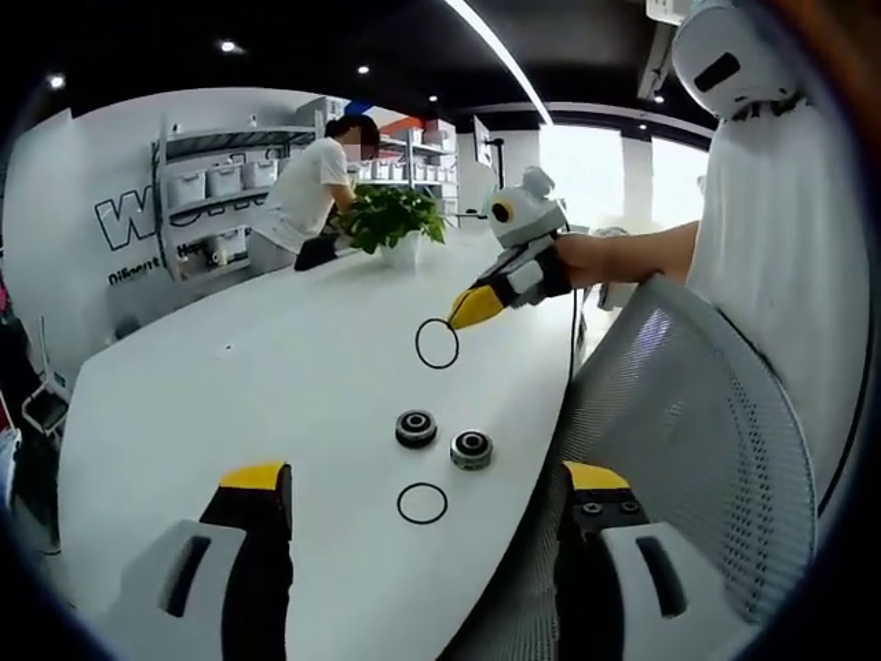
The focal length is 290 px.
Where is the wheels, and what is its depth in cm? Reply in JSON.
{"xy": [416, 428], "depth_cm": 28.7}
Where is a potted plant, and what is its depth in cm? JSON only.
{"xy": [393, 212], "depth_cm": 85.5}
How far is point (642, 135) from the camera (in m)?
3.33
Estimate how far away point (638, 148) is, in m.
3.51
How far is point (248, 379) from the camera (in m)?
0.40
